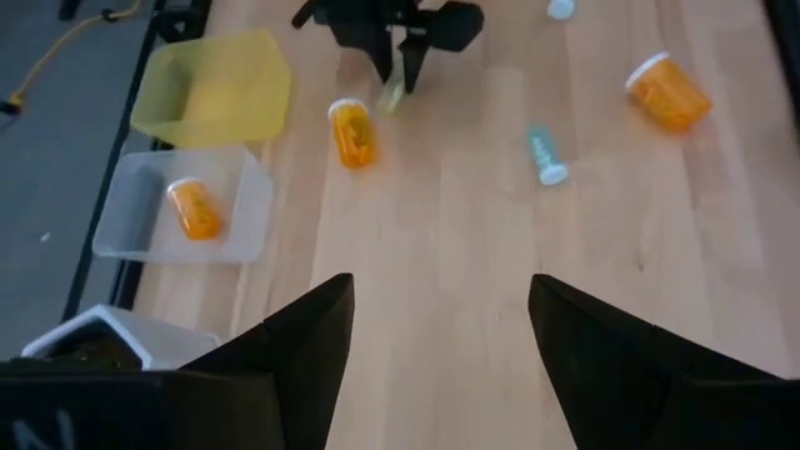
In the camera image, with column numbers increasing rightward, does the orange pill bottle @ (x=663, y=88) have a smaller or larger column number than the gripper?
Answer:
Larger.
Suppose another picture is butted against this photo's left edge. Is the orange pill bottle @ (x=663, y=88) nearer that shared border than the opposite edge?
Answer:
No.
